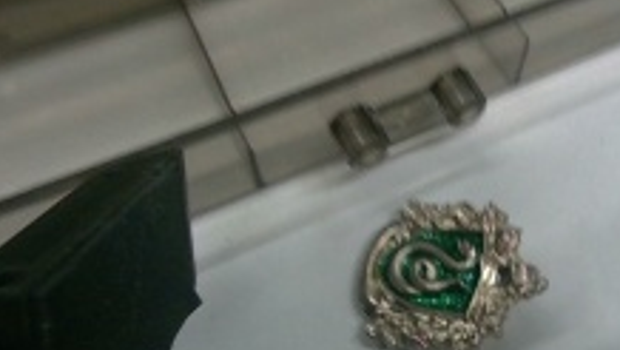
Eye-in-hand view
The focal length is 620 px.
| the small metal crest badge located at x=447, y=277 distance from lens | 0.13 m |
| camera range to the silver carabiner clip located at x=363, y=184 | Silver carabiner clip not found |
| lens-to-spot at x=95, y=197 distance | 0.08 m |
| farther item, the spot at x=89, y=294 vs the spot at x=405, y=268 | The spot at x=405, y=268 |
